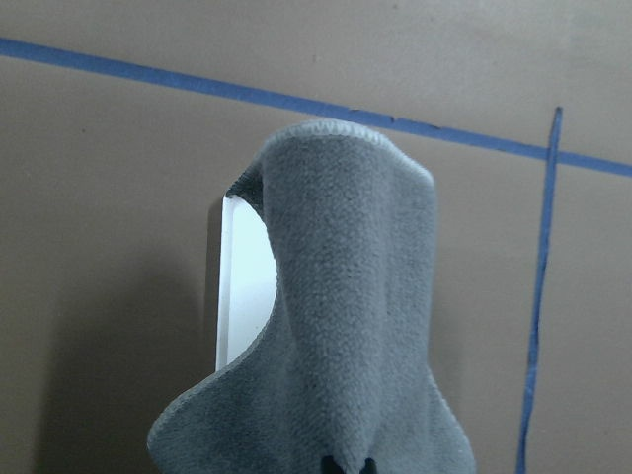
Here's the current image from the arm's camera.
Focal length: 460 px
Need the farther of point 601,272 and point 6,99 from the camera.
Answer: Point 601,272
Estimate depth: point 255,357. Give it in centimetres.
Answer: 18.5 centimeters
What depth does the camera see point 64,416 at in centimetres?
Answer: 27.0 centimeters
Give me the range from the camera to point 210,293. Give it in centimetres.
Answer: 29.1 centimeters
Can you tell how far point 290,102 is from the camera in centimetres?
Answer: 30.4 centimeters
Estimate depth: point 518,394. Give it in centimetres.
Answer: 35.1 centimeters
